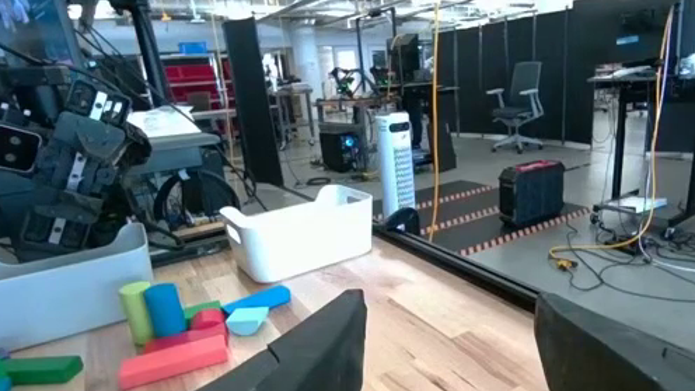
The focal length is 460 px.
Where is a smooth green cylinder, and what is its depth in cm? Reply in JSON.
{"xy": [131, 292], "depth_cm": 45.3}
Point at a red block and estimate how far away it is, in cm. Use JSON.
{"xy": [171, 362], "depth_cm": 41.5}
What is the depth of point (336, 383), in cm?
8.6
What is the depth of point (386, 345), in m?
0.446
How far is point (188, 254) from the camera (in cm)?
72.5
